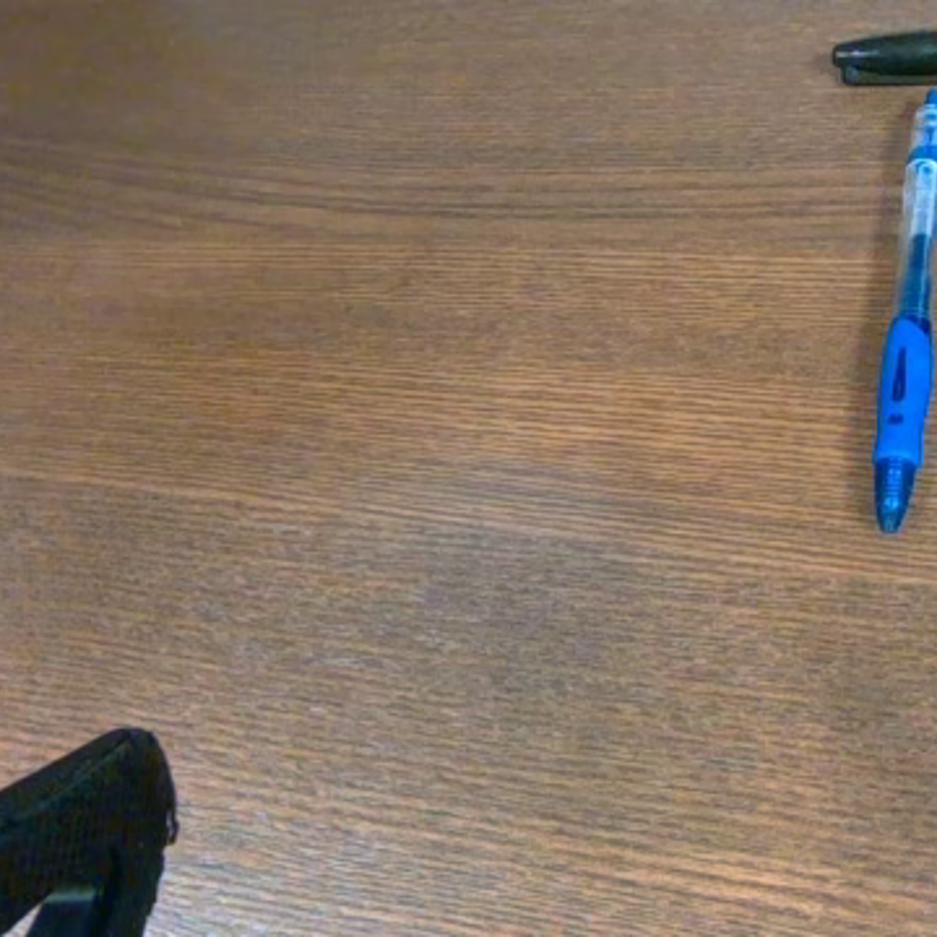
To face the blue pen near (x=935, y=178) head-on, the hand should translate 9.5 cm to the right and 4.3 cm up.
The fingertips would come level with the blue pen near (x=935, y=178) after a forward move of 17.4 cm.
